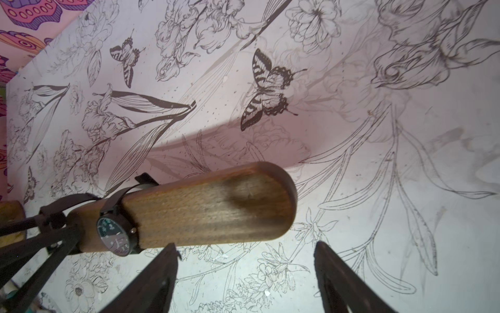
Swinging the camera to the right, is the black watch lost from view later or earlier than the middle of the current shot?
earlier
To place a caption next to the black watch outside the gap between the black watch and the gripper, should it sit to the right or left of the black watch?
left
